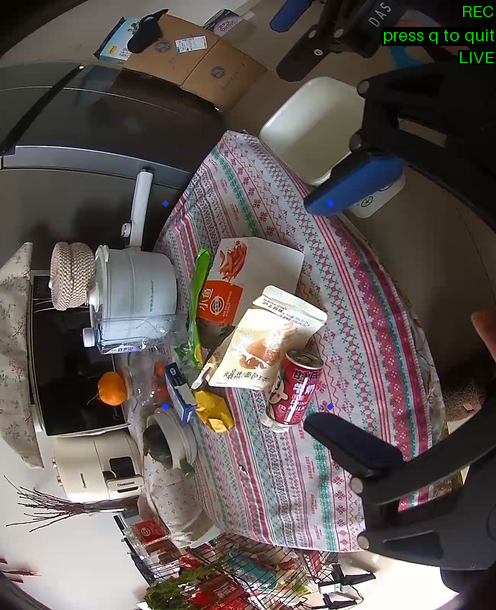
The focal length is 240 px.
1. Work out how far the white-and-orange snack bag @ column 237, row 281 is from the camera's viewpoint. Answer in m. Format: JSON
{"value_m": 0.302}
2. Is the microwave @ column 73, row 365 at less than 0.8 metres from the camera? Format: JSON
{"value": true}
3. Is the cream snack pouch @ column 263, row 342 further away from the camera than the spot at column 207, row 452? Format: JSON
{"value": false}
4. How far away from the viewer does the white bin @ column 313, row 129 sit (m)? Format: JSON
{"value_m": 0.395}
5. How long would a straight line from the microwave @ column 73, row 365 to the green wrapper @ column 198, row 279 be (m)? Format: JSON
{"value_m": 0.454}
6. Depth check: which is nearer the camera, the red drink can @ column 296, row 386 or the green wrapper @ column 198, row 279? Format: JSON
{"value": "red drink can"}
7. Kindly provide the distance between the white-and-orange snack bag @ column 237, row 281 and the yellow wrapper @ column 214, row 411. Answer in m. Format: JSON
{"value_m": 0.227}
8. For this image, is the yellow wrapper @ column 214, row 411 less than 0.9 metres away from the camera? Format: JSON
{"value": true}
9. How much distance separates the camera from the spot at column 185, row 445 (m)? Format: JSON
{"value_m": 0.465}
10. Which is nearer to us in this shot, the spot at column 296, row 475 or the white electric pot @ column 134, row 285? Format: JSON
{"value": "spot at column 296, row 475"}
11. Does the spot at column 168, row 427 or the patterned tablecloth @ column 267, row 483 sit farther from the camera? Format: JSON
{"value": "spot at column 168, row 427"}
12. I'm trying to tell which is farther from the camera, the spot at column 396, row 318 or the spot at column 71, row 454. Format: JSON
{"value": "spot at column 71, row 454"}
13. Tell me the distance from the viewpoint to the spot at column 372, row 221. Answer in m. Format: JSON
{"value_m": 0.475}
